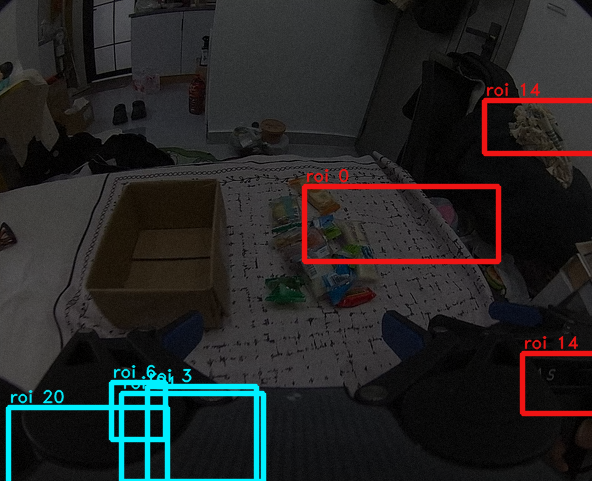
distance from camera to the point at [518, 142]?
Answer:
0.395 m
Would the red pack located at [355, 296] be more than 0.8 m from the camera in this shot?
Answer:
No
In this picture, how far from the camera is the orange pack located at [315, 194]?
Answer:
0.493 m
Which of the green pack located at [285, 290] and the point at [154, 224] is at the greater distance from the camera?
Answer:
The point at [154, 224]
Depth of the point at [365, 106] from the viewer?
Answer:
1.407 m
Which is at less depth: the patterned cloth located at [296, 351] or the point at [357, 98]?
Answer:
The patterned cloth located at [296, 351]
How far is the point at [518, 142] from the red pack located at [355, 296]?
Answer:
0.475 m
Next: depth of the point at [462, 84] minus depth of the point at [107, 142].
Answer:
-0.465 m
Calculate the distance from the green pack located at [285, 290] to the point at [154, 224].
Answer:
0.242 m
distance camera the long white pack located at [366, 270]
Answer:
0.397 m
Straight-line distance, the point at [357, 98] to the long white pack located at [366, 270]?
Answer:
1.325 m
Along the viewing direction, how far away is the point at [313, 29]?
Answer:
1.015 m
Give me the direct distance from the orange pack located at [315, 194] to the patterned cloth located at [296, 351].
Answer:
0.284 m
